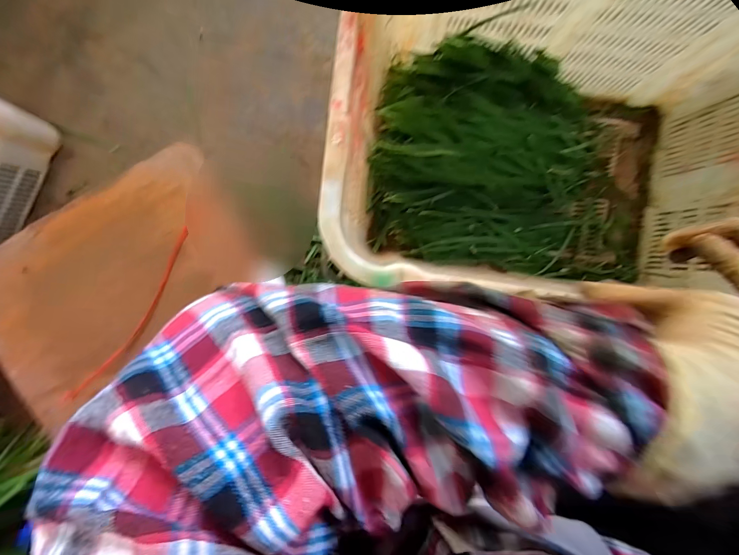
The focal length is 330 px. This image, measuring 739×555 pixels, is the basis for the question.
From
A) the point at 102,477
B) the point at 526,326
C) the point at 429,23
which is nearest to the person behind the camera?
the point at 102,477

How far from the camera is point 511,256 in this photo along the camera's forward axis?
0.68m

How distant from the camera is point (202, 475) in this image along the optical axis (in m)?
0.09

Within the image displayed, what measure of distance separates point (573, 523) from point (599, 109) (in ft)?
2.43

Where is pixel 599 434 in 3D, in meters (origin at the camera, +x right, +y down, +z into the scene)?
(0.085, 0.058, 0.122)

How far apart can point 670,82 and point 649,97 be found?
0.04 m

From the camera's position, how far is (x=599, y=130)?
0.66 metres

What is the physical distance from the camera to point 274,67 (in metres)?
0.66

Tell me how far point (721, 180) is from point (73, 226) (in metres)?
1.02

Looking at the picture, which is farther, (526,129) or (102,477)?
(526,129)

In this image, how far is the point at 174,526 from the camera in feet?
0.28

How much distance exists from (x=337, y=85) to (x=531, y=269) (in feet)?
1.79

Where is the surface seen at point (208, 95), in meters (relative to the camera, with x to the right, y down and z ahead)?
(-0.332, -0.374, 0.680)

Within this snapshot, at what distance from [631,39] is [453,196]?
363 mm

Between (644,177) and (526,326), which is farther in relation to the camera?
(644,177)

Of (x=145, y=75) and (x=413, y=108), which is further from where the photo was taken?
(x=145, y=75)

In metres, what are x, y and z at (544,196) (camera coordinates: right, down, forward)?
(0.350, -0.163, 0.660)

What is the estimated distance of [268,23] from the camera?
649 mm

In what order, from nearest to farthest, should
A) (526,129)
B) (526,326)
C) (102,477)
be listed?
(102,477), (526,326), (526,129)

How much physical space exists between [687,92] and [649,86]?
5.8cm

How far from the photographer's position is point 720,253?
0.27 metres

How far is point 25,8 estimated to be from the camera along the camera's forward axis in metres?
0.66

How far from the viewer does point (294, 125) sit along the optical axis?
0.68 m
